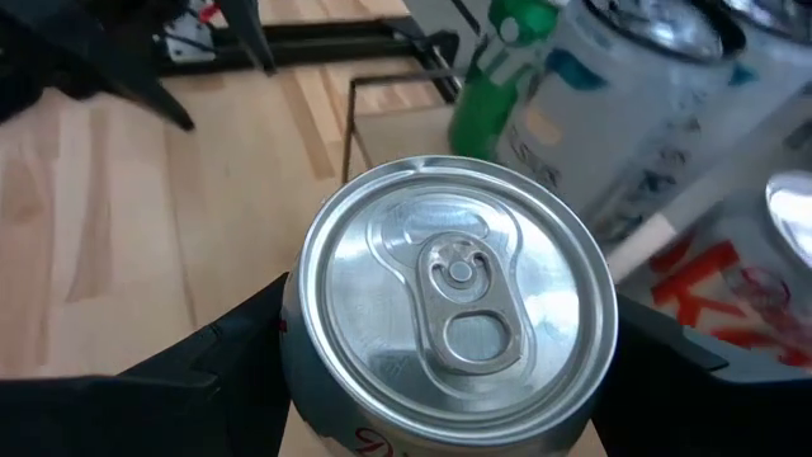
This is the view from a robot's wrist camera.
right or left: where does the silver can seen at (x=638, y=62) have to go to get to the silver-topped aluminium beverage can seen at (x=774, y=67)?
right
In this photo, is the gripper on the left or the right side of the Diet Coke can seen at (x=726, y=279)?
left
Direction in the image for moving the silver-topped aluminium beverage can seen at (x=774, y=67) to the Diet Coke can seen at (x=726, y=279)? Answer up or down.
down
